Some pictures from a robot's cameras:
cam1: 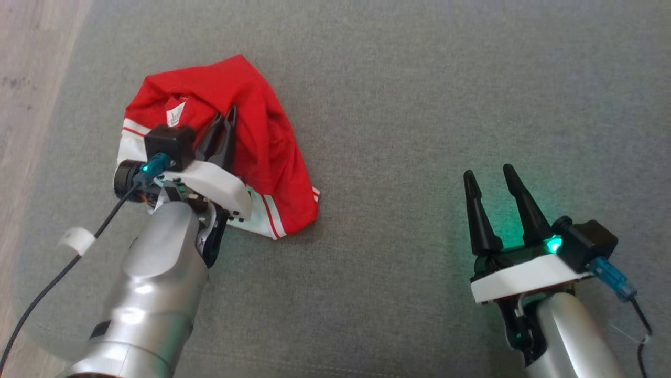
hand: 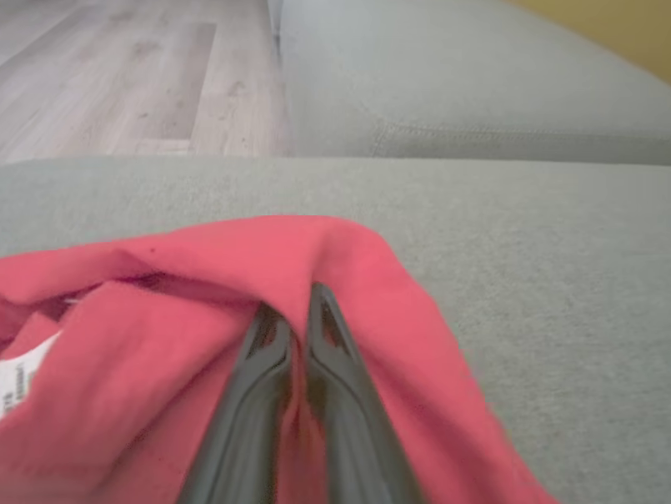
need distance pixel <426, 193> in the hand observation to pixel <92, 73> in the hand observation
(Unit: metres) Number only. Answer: 1.469
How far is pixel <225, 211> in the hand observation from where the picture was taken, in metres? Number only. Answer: 0.240
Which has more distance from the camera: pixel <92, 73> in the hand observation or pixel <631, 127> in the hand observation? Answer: pixel <92, 73> in the hand observation
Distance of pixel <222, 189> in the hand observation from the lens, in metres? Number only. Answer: 0.259
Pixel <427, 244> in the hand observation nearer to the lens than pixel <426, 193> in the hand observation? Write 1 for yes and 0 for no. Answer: 1
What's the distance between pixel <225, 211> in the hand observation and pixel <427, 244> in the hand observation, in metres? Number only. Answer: 0.118
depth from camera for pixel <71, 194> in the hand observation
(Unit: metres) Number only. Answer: 0.242
